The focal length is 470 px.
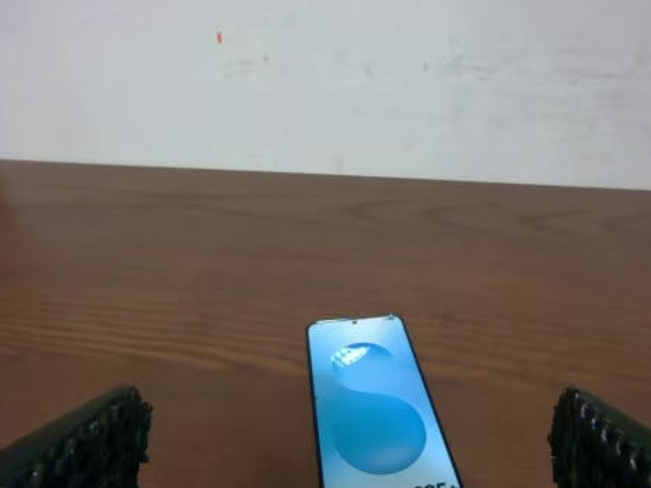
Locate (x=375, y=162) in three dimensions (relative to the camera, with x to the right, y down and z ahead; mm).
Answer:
(66, -105, 604)

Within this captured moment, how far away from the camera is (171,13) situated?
549 mm

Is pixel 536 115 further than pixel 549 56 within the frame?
Yes

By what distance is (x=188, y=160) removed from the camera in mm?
636

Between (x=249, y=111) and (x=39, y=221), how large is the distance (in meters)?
0.27

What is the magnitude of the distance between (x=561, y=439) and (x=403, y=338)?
251 mm

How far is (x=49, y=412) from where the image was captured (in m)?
0.30

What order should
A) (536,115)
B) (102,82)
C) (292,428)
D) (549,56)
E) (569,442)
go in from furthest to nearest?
1. (102,82)
2. (536,115)
3. (549,56)
4. (292,428)
5. (569,442)

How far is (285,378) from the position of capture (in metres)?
0.32

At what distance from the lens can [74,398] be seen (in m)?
0.31

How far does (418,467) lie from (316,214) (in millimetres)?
319

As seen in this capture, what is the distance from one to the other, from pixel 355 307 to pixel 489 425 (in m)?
0.14

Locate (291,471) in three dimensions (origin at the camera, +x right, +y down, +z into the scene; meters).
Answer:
(-0.019, 0.128, 0.262)

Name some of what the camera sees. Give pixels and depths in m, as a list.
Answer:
- phone (378, 414): 0.283 m

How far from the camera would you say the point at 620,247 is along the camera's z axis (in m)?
0.46

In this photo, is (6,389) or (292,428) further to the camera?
(6,389)

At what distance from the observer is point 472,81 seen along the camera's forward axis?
21.19 inches

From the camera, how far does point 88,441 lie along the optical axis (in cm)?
7.8
